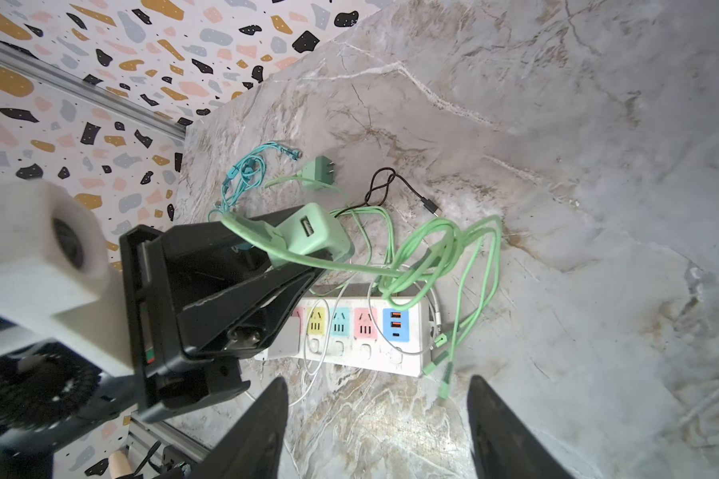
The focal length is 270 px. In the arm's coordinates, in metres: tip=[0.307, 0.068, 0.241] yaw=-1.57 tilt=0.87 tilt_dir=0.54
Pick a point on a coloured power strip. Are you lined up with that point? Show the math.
Coloured power strip: at (358, 348)
Spot straight below the gripper: (492, 339)
Offset right in the image ≈ -0.151 m
Offset up in the image ≈ -0.014 m
Image right, in the arm's axes = (cos(yaw), sin(yaw)) = (cos(-1.57), sin(-1.57)) = (0.001, -1.000)
Image up, in the arm's axes = (-sin(yaw), cos(yaw)) = (1.000, 0.001)
Move = offset right · image right + offset up · image up = -0.151 · (0.001, -1.000) + (-0.014) · (1.000, 0.001) = (-0.014, 0.151) m
Target = tip + move = (0.307, 0.068) + (-0.014, 0.151) = (0.293, 0.219) m
Length of the move = √((-0.014)² + 0.151²) = 0.152 m
Lined up (within 0.02 m)? 0.152 ≥ 0.02, so no
